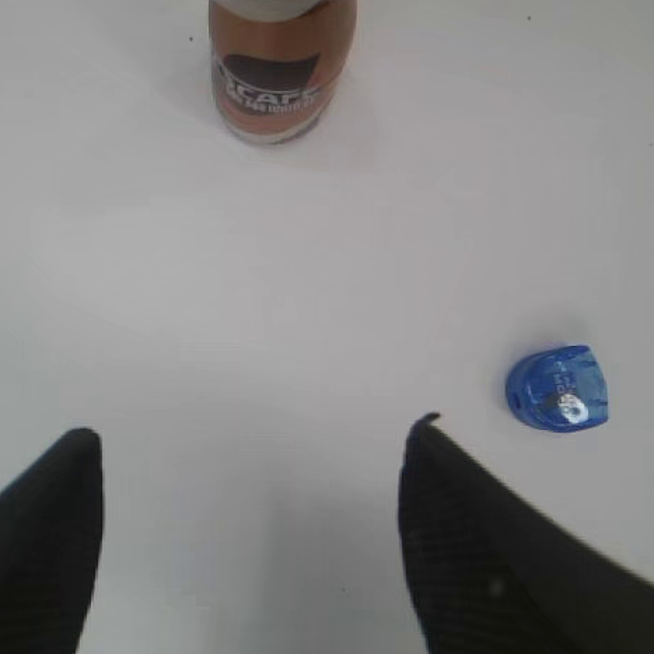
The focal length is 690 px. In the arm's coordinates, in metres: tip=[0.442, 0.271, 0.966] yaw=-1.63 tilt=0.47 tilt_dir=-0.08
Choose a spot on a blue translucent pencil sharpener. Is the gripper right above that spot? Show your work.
Blue translucent pencil sharpener: at (555, 387)
Spot straight below the gripper: (241, 409)
Error right in the picture ≈ 0.138 m
Error up in the picture ≈ 0.013 m
Picture right, in the arm's axes = (cos(yaw), sin(yaw)) = (cos(-1.63), sin(-1.63)) = (-0.059, -0.998)
Picture up, in the arm's axes = (-sin(yaw), cos(yaw)) = (0.998, -0.059)
Move = error right * picture right + error up * picture up = 0.138 * (-0.059, -0.998) + 0.013 * (0.998, -0.059) = (0.005, -0.138) m
New position = tip + move = (0.442, 0.271) + (0.005, -0.138) = (0.447, 0.133) m
Length of the move = sqrt(0.005^2 + (-0.138)^2) = 0.138 m
Lined up (within 0.02 m)? 0.138 >= 0.02, so no
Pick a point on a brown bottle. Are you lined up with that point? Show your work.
Brown bottle: at (282, 34)
Spot straight below the gripper: (241, 409)
Error right in the picture ≈ 0.012 m
Error up in the picture ≈ 0.134 m
Picture right, in the arm's axes = (cos(yaw), sin(yaw)) = (cos(-1.63), sin(-1.63)) = (-0.059, -0.998)
Picture up, in the arm's axes = (-sin(yaw), cos(yaw)) = (0.998, -0.059)
Move = error right * picture right + error up * picture up = 0.012 * (-0.059, -0.998) + 0.134 * (0.998, -0.059) = (0.133, -0.020) m
New position = tip + move = (0.442, 0.271) + (0.133, -0.020) = (0.575, 0.251) m
Length of the move = sqrt(0.133^2 + (-0.020)^2) = 0.134 m
Lined up (within 0.02 m)? 0.134 >= 0.02, so no
